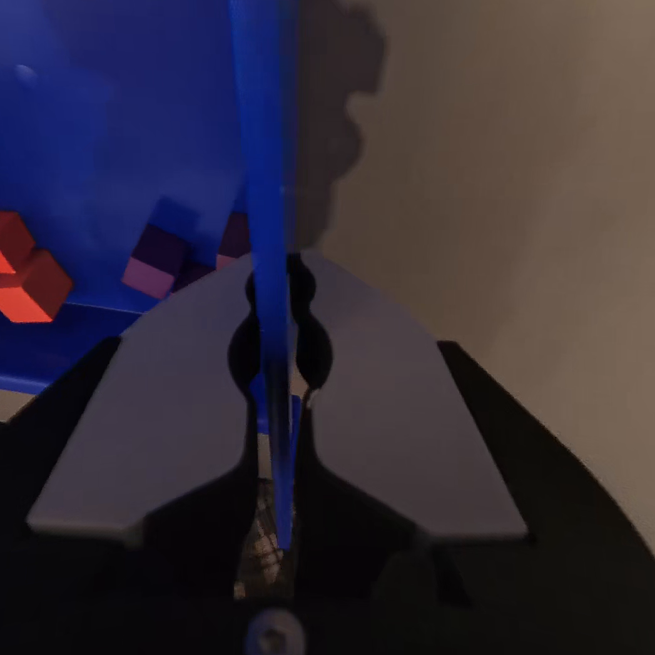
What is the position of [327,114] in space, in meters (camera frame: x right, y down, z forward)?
(-0.001, -0.071, 0.162)

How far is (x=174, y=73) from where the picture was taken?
14.9cm

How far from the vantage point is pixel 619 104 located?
0.15 m

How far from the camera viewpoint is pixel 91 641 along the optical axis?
0.161 ft

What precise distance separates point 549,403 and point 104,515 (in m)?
0.26

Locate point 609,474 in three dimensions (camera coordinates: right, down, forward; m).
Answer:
(0.171, 0.088, 0.338)

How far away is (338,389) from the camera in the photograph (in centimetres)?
8.6

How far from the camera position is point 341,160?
0.17m

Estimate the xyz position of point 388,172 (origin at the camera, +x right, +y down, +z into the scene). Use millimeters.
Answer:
(21, -56, 178)

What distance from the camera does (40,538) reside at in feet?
0.20

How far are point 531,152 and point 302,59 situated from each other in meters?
0.08

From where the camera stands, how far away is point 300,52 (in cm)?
14.5

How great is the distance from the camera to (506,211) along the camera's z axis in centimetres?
18.6

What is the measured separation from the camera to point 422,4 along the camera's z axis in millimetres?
133
